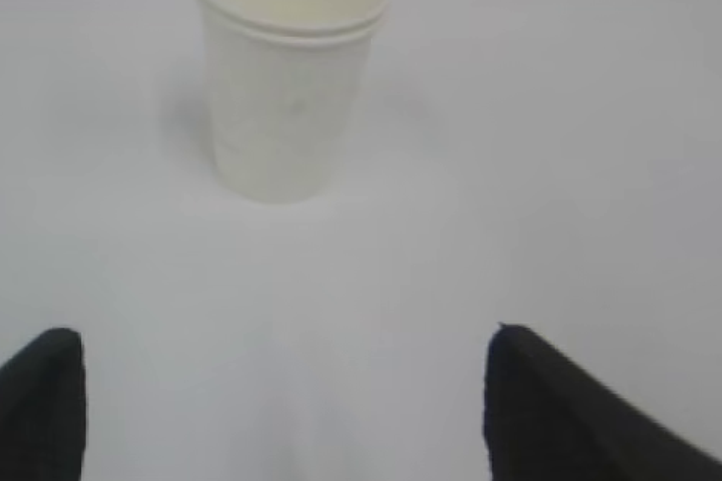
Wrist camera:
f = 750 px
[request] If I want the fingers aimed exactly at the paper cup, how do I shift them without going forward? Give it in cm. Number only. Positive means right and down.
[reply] [0.2, -1.3]
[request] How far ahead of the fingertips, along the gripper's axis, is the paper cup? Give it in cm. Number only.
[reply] 16.6
